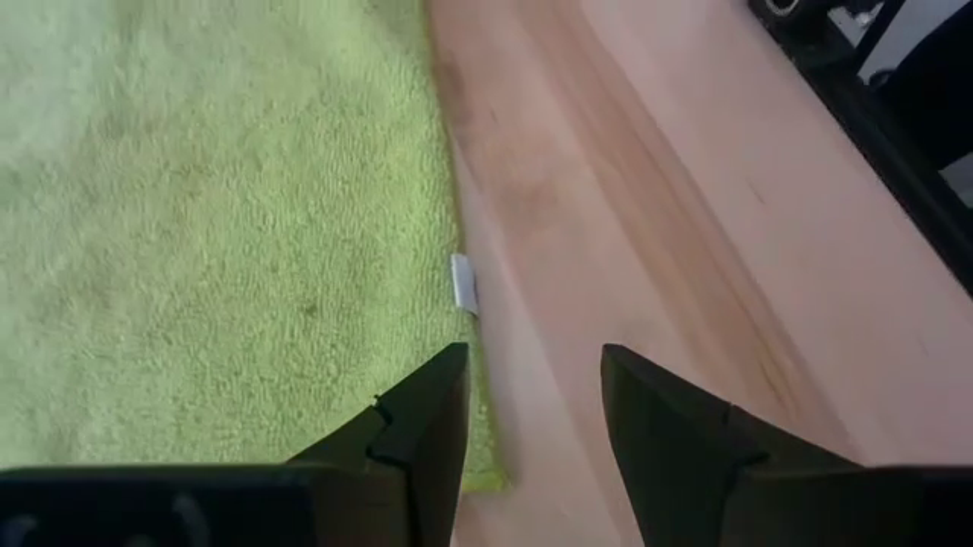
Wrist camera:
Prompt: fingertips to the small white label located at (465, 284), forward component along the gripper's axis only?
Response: 63mm.

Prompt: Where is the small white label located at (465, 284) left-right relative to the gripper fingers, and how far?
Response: 19mm to the left.

